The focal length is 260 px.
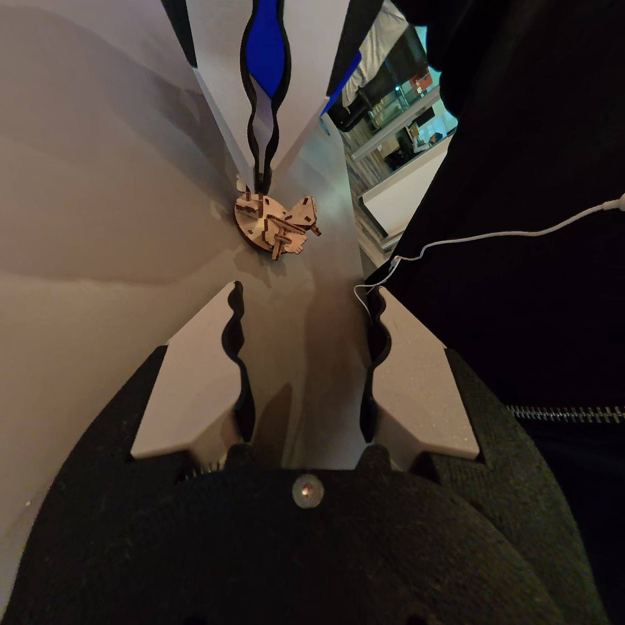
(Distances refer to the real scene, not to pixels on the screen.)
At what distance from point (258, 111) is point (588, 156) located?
0.277 metres

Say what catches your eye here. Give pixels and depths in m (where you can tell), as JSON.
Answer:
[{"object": "white cable", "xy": [473, 238]}, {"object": "model", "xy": [274, 225], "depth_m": 0.172}]

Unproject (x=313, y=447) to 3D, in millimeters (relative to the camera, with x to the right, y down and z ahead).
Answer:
(1, 85, 166)

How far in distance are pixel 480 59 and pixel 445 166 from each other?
0.322 ft

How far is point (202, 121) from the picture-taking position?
194mm

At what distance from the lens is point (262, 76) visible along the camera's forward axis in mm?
293

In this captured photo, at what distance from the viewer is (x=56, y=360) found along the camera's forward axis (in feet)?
0.287

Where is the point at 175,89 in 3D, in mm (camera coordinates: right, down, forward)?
(-96, -156, 183)

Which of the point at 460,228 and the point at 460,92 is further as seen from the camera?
the point at 460,92

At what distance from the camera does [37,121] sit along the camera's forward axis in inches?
4.26

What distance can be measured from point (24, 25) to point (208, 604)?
22.1cm

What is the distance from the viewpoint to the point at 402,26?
1311mm

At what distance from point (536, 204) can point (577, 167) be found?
0.083ft

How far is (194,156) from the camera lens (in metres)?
0.174

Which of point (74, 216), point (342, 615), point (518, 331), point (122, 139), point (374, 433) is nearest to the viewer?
point (342, 615)

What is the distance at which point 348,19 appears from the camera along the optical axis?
0.104 metres

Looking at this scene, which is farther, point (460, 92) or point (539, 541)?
point (460, 92)

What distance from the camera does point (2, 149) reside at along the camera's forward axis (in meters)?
0.096
